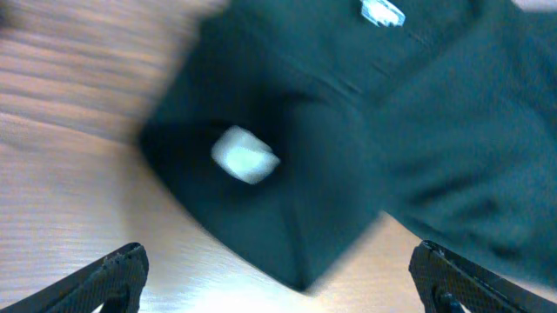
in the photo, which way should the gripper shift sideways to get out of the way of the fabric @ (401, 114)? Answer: Left.
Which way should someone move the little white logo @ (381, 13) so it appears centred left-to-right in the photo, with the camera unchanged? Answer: Left.
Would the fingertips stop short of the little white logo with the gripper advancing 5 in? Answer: Yep.
